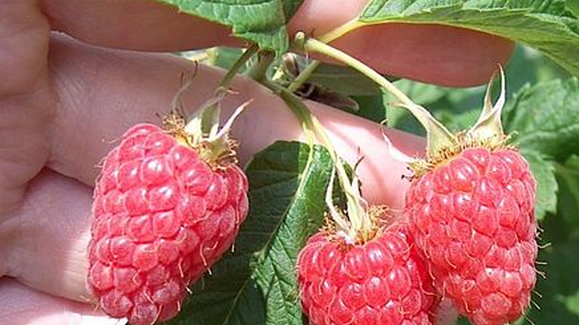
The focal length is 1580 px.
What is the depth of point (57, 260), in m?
0.259
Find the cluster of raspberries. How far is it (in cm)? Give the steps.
Pixel: (335, 268)
Endpoints: (92, 224), (534, 276)
Size in pixels = sqrt((534 - 92)^2 + (276 - 224)^2) = 445 px
Real size: about 6.0 cm
Distance from the camera = focal length * real size / size in pixels = 1580 * 6.0 / 445 = 21.3 cm
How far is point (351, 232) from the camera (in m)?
0.219
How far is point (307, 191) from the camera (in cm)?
22.5
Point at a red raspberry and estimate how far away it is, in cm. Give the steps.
Pixel: (158, 223)
Endpoints: (124, 316), (187, 146)
Size in pixels = sqrt((187 - 124)^2 + (316 - 146)^2) = 181 px
Real size: about 2.4 cm
Distance from the camera = focal length * real size / size in pixels = 1580 * 2.4 / 181 = 21.0 cm
